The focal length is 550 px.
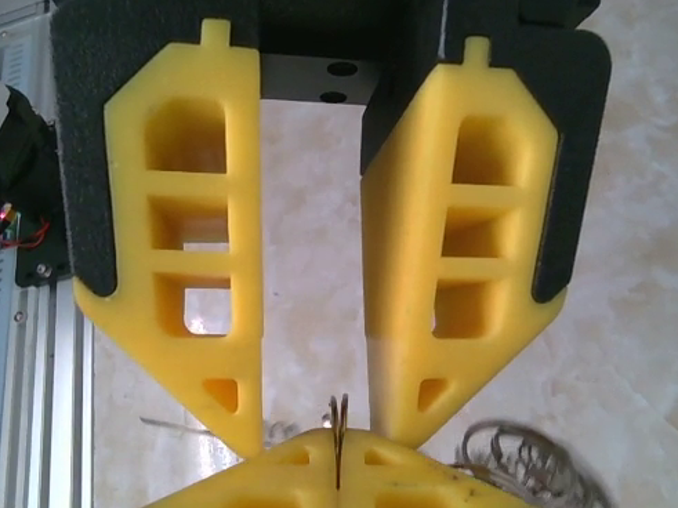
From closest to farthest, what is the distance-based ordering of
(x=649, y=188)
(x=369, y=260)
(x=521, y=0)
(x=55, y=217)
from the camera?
(x=521, y=0) → (x=369, y=260) → (x=649, y=188) → (x=55, y=217)

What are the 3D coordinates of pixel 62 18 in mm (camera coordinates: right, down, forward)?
(-35, -30, 69)

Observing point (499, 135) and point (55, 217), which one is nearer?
point (499, 135)

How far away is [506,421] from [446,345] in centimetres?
34.6

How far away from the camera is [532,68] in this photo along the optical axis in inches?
3.08

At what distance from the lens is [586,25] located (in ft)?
1.711

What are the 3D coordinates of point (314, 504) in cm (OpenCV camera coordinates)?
(-0.3, 3.1, 6.7)

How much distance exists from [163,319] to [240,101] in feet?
0.114

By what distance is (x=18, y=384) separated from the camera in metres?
0.492

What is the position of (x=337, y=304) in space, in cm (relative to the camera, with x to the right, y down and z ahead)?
(-0.1, 4.3, 45.9)

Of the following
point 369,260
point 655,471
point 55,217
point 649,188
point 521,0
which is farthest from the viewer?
point 55,217

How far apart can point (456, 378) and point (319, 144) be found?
1.507 ft

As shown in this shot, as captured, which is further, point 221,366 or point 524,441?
point 524,441

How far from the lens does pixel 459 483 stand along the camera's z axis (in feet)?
0.234

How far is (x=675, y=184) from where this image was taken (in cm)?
44.1

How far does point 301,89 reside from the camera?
0.129 m

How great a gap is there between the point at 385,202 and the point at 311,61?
0.119ft

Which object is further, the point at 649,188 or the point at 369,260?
the point at 649,188

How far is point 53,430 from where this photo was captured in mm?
467

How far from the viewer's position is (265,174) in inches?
20.73

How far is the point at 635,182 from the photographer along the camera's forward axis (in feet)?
1.473

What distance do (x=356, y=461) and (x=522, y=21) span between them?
6.8 cm

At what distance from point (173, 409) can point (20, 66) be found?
19.31 inches
